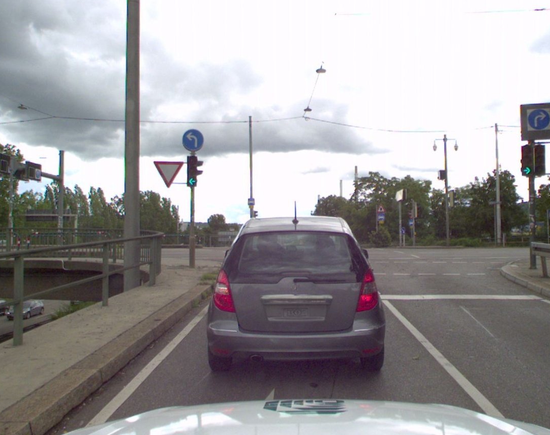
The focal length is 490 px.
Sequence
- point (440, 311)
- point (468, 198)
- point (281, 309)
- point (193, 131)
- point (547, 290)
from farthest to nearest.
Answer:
point (468, 198) → point (193, 131) → point (547, 290) → point (440, 311) → point (281, 309)

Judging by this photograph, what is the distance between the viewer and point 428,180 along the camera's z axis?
5776cm

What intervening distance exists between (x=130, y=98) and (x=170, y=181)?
378 cm

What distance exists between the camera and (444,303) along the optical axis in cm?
860

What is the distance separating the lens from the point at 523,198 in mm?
47160

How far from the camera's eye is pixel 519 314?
7596 mm

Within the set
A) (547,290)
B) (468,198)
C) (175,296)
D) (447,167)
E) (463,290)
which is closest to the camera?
(175,296)

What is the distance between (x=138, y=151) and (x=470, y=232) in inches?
1768

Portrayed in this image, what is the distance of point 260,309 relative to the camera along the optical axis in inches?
177

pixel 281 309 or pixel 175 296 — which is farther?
pixel 175 296

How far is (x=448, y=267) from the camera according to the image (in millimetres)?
15352

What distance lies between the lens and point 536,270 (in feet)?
42.2

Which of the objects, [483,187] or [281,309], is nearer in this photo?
[281,309]

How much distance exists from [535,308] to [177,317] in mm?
5901

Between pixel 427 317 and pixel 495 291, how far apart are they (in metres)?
3.51

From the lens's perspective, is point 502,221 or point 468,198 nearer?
point 502,221

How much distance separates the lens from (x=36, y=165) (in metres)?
36.3

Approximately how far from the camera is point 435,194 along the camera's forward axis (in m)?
55.0

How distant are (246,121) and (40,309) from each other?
2670cm

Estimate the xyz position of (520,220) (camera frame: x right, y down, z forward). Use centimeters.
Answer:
(2506, 33, 4912)

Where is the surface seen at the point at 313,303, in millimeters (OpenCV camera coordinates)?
(367, 786, 4560)

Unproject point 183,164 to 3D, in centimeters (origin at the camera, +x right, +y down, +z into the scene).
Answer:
(-253, -149, 1397)

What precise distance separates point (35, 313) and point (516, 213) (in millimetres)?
47700
